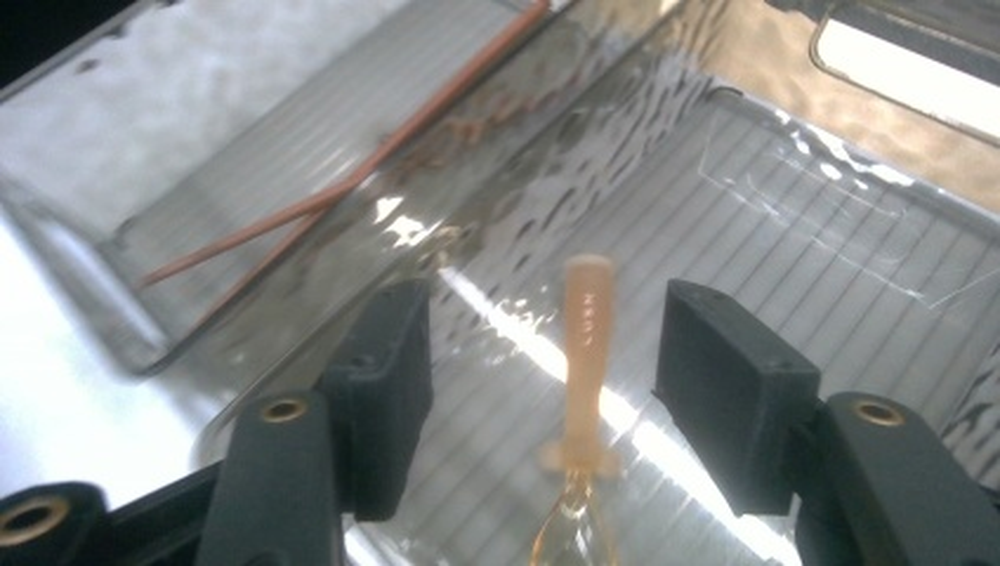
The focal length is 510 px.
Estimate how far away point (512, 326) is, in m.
0.208
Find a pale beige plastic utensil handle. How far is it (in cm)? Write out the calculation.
Location: (588, 312)
Opposite edges: (588, 255), (588, 461)
Size in the image = 461 - 255 = 206 px
Physical size ≈ 7.7 cm
Depth = focal length × physical size / size in the image = 510 × 7.7 / 206 = 19.1 cm
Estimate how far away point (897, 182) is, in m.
0.218
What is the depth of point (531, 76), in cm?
18.4
